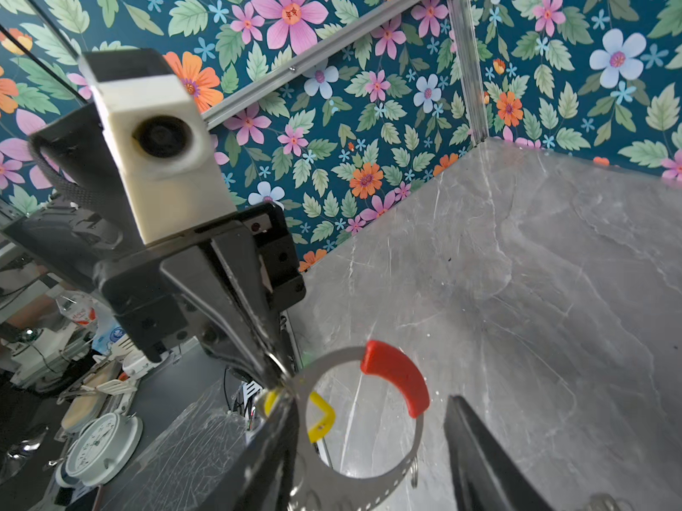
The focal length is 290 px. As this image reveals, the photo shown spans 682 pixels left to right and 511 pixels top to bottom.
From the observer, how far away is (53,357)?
1075 mm

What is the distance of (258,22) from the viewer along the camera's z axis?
581mm

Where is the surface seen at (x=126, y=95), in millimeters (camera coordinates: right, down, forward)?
(-81, -57, 117)

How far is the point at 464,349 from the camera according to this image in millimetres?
436

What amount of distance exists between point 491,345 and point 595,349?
4.98 inches

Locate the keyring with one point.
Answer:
(366,486)

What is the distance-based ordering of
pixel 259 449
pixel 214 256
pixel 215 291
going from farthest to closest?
pixel 214 256
pixel 215 291
pixel 259 449

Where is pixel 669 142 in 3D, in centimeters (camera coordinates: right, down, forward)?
(57.0, -18.4, 43.3)

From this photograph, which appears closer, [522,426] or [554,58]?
[522,426]

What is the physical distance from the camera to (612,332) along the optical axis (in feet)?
1.15

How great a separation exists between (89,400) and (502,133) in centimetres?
123.9

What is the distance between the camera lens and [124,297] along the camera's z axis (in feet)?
0.51

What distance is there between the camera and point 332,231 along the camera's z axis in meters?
0.85

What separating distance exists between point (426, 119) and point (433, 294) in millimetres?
508

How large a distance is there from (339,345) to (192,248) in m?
0.44

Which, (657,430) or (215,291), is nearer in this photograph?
(215,291)

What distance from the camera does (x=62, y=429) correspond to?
74.4 cm

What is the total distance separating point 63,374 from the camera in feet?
3.69
